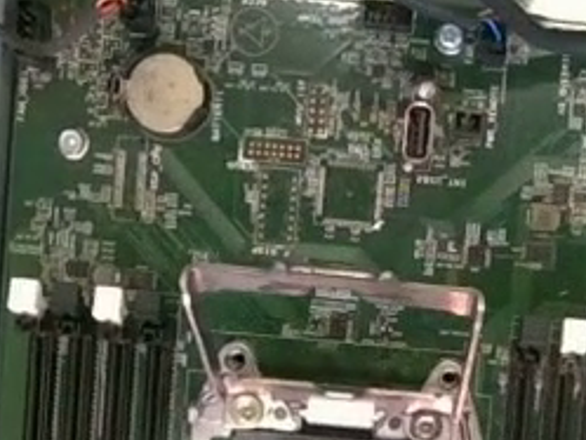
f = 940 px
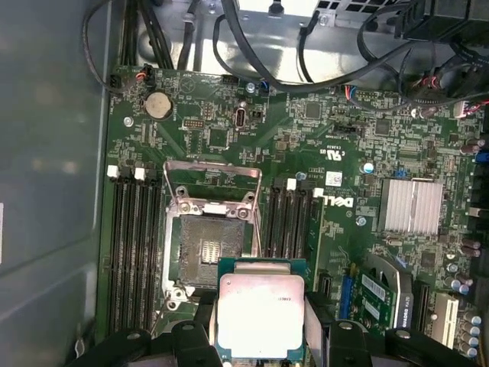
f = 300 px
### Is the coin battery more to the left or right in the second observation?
Left.

